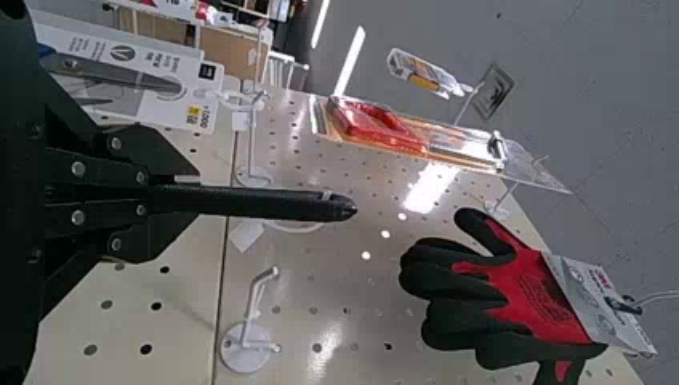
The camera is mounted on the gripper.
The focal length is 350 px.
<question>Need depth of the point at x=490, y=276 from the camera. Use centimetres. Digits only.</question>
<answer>22.4</answer>
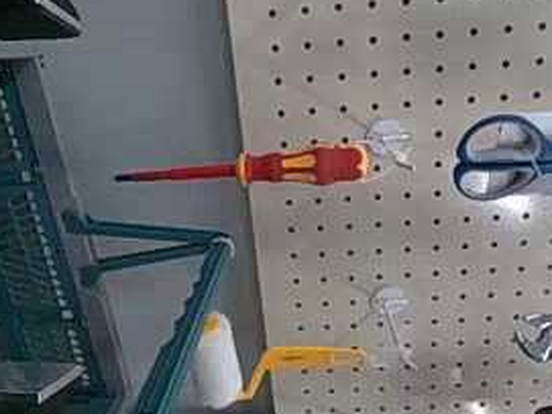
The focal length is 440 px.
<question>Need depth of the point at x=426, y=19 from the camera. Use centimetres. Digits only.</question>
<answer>37.4</answer>
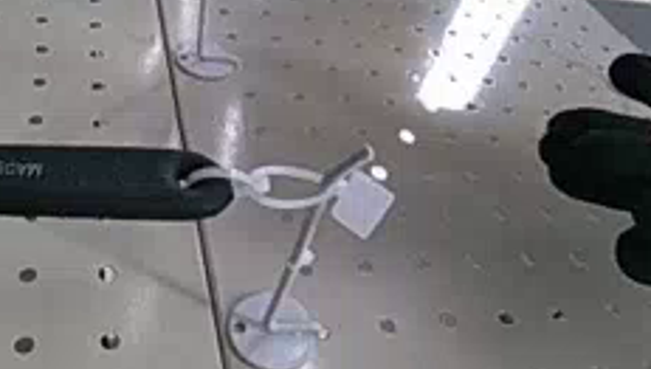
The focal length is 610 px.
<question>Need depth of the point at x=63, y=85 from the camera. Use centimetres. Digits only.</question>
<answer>29.0</answer>
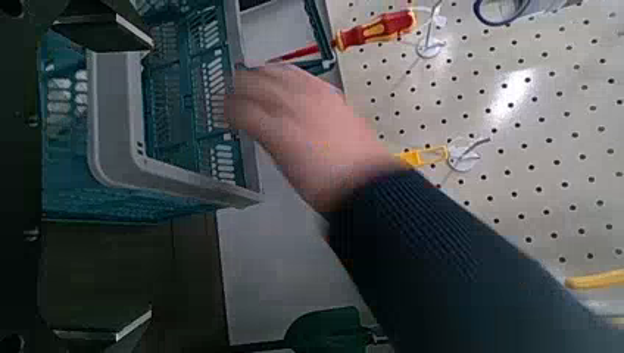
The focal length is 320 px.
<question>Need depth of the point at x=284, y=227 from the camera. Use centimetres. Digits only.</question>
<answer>51.0</answer>
